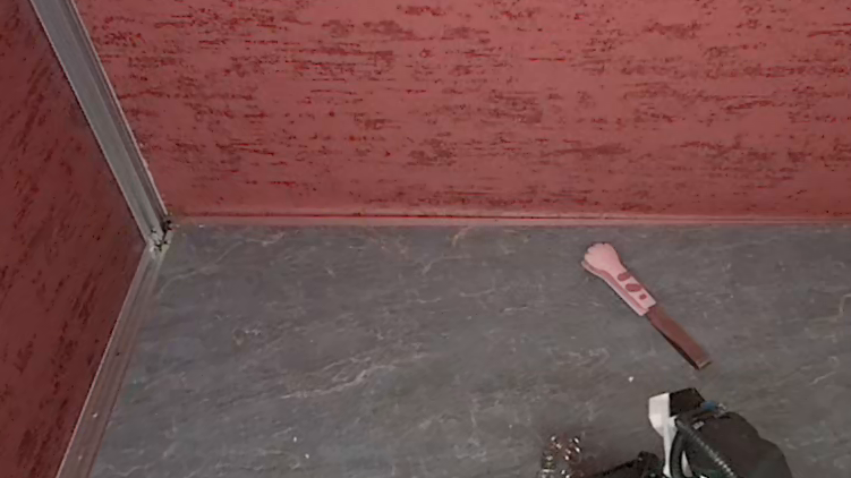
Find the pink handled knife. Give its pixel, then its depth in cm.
(601, 259), 115.1 cm
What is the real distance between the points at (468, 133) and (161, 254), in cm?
50.1
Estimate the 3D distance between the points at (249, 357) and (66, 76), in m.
0.423
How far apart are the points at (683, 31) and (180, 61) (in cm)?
64.4
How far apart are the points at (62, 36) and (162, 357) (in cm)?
41.4
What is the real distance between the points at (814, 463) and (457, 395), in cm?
44.4
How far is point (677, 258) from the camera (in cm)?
121.0
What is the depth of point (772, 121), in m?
1.124
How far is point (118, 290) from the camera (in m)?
1.201
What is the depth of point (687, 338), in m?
1.113
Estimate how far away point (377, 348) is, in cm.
109.2
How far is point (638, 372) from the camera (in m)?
1.078
